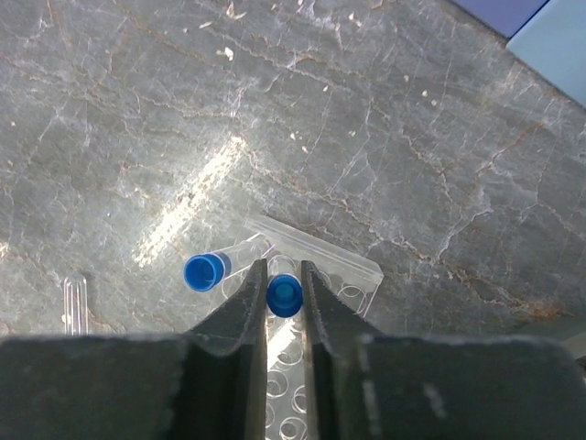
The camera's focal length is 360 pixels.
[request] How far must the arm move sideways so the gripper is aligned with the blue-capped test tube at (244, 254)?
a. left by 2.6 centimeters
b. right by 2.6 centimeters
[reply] a. left by 2.6 centimeters
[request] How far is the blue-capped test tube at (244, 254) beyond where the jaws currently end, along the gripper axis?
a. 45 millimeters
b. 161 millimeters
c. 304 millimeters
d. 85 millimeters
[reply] a. 45 millimeters
